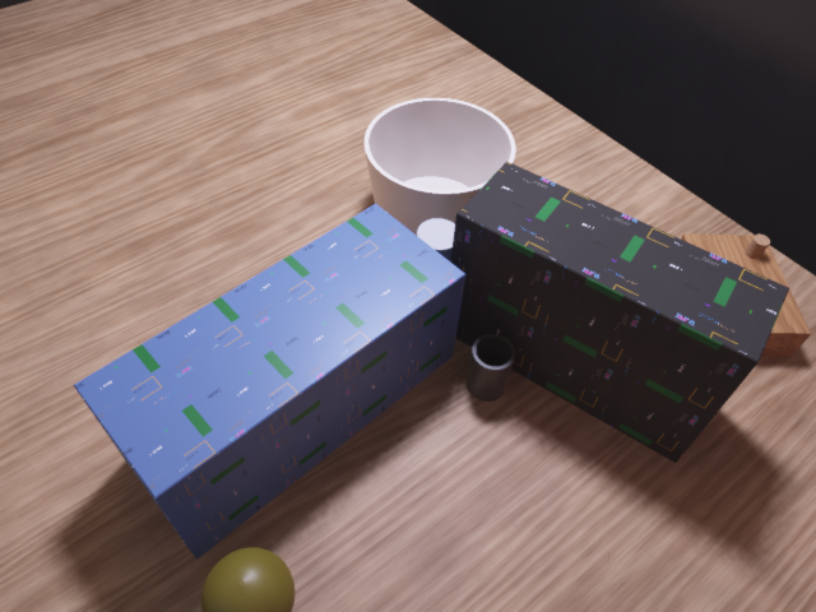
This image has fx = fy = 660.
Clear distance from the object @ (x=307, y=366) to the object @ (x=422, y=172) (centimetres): 5
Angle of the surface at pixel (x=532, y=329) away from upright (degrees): 0
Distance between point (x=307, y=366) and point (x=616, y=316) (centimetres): 21
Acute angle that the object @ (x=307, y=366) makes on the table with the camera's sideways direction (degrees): 43
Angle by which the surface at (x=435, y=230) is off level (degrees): 0
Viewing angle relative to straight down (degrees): 38
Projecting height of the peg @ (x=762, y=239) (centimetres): 2
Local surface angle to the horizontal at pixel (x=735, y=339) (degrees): 0
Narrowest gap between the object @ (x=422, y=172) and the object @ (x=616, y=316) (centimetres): 3
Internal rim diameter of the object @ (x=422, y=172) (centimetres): 13
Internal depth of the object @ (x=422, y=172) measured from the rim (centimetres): 9
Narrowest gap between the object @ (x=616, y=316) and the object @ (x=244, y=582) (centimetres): 23
